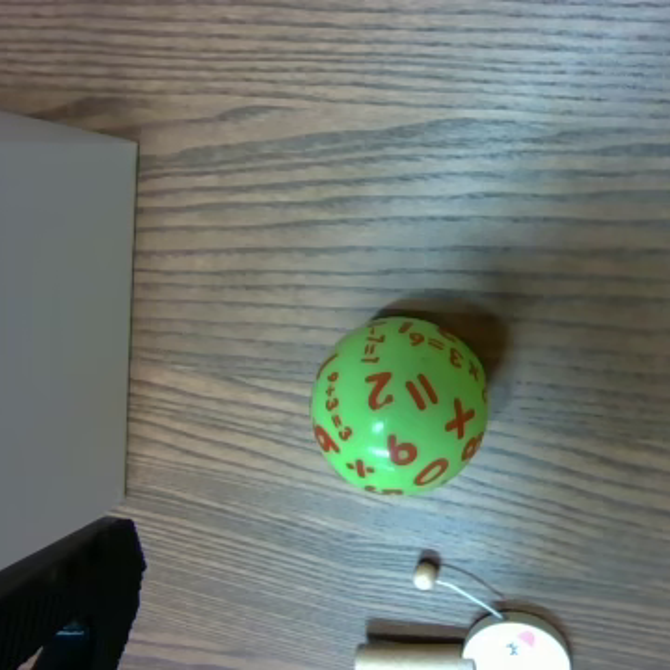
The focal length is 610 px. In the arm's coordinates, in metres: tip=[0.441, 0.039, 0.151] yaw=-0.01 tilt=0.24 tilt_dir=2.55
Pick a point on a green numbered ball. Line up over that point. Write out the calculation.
Green numbered ball: pixel (401, 375)
Going straight down, the gripper lands at: (499, 307)
Gap right in the picture ≈ -0.027 m
Gap up in the picture ≈ -0.010 m
Picture right, in the arm's axes = (cos(yaw), sin(yaw)) = (cos(-0.01), sin(-0.01)) = (1.000, -0.010)
Picture up, in the arm's axes = (-sin(yaw), cos(yaw)) = (0.010, 1.000)
Move = gap right × picture right + gap up × picture up = -0.027 × (1.000, -0.010) + (-0.010) × (0.010, 1.000) = (-0.027, -0.010) m
Target = tip + move = (0.441, 0.039) + (-0.027, -0.010) = (0.414, 0.029) m
Distance to move = √((-0.027)² + (-0.010)²) = 0.029 m
Already lined up (within 0.02 m)? 0.029 ≥ 0.02, so no
